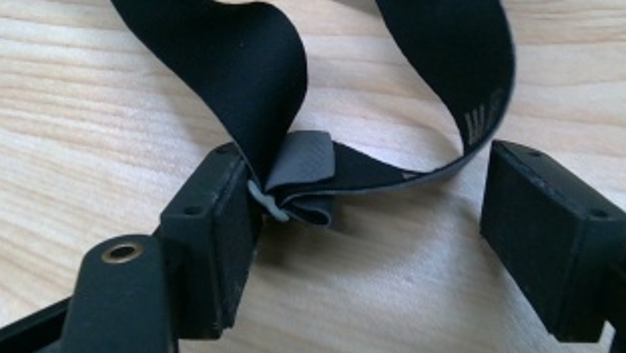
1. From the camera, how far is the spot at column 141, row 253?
Around 63 mm
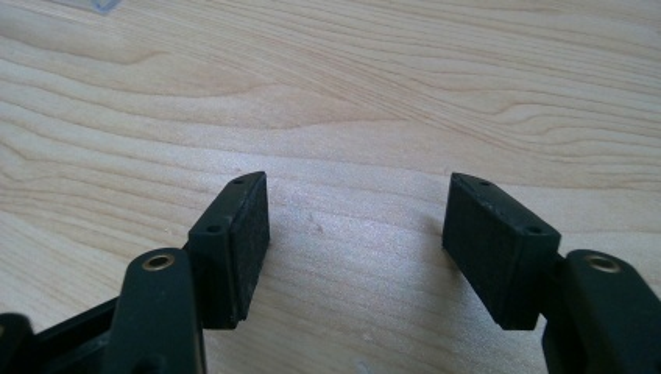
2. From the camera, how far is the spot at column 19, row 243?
Around 105 mm
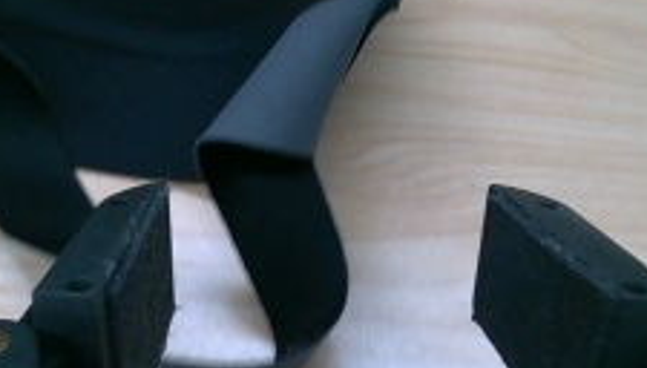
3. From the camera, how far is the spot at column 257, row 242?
Around 173 mm
